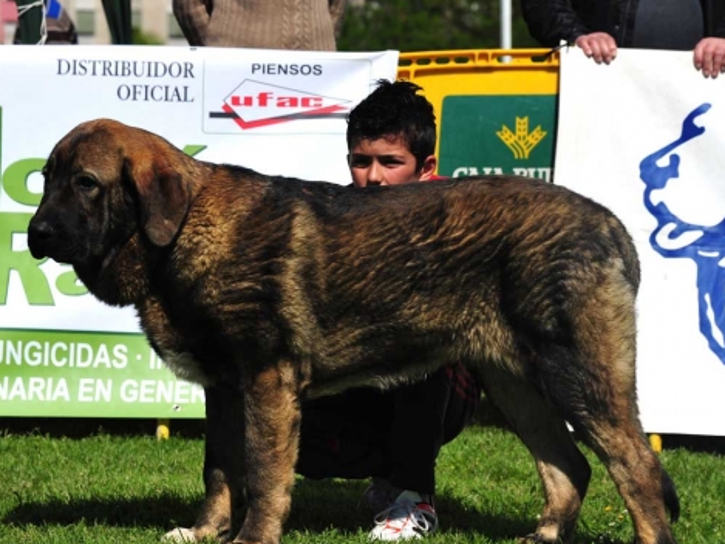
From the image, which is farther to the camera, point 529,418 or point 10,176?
point 10,176

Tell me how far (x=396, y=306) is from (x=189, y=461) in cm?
388

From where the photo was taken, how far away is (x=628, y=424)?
833 centimetres

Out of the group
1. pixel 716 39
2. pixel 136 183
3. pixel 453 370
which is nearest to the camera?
pixel 136 183

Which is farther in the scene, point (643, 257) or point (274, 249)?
point (643, 257)

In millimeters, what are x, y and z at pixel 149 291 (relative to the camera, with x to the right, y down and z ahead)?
(-738, 67, 8342)

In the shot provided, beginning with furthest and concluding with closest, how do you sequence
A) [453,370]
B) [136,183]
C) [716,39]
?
[716,39]
[453,370]
[136,183]

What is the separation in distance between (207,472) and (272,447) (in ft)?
2.52

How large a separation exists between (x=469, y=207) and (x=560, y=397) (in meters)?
0.73

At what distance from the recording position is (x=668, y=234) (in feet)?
42.2

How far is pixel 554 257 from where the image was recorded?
26.8 feet

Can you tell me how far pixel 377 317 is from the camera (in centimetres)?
845

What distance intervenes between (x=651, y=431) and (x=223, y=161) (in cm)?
271

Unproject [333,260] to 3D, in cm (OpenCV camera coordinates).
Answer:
(-10, -4, 839)

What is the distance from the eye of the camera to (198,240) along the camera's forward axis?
8173 millimetres

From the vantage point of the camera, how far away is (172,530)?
8.95 m

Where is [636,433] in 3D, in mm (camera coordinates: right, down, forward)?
(947, 559, 8360)

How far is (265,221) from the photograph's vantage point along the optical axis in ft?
27.3

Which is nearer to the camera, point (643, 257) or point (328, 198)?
point (328, 198)

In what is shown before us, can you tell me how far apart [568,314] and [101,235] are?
160cm

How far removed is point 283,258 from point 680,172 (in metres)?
4.96

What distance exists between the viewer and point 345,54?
1284 cm

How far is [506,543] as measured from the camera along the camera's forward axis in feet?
29.4
